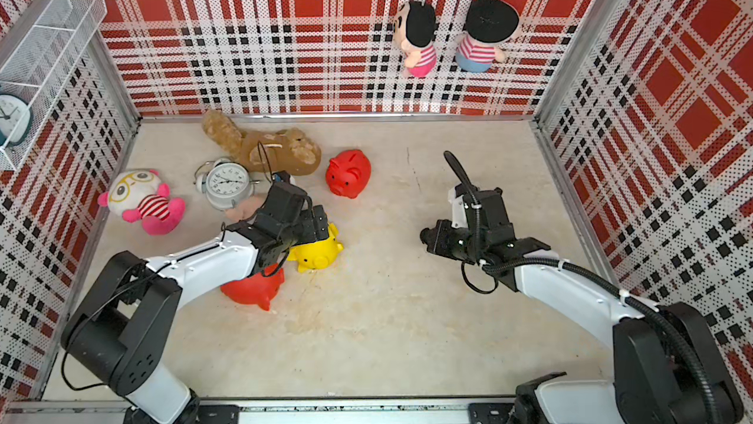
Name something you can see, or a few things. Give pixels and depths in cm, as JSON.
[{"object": "doll with blue pants", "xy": [489, 23], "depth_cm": 94.1}, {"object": "white wire shelf basket", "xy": [37, 70], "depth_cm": 80.2}, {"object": "pink owl plush toy", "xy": [140, 195], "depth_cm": 99.4}, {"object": "doll with pink shirt", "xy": [414, 23], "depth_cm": 98.6}]
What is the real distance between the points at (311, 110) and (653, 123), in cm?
79.9
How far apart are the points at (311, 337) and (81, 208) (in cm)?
62.2
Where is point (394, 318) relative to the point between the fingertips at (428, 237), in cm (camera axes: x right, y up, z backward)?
-7.8, -15.7, 3.3
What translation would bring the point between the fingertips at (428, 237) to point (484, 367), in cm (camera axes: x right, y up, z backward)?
8.6, -23.1, 8.8
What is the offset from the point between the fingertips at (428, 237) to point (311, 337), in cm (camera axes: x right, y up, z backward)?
-24.5, -18.9, 5.2
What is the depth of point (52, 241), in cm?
91.5
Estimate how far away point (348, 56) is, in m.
1.136
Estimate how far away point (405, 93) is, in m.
1.258
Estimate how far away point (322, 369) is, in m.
0.820
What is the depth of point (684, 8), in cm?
79.4
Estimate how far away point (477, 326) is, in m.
0.864
